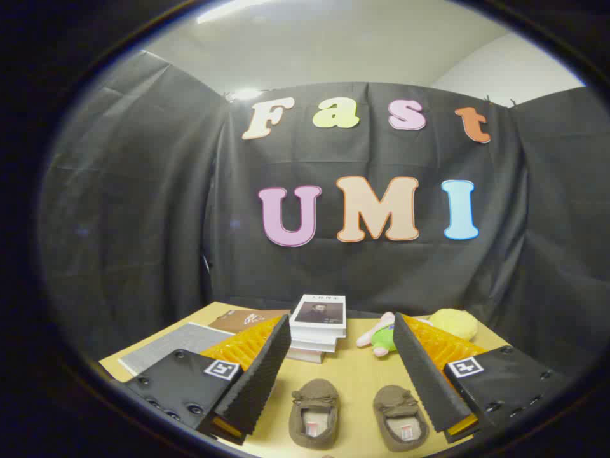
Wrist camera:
The table at (352, 375) — depth? In centimetres, please. Return JSON.
=> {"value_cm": 37.5}
Is the spot at pixel (402, 102) nearer to the point the photo was taken from than the spot at pixel (365, 353)? Return JSON.
=> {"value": false}
Give me the depth of the spot at pixel (208, 317). In centimetres, please. Return JSON.
=> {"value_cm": 74.1}
What depth does the camera see the spot at pixel (474, 285) at? In centimetres, please. Return JSON.
=> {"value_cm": 69.6}
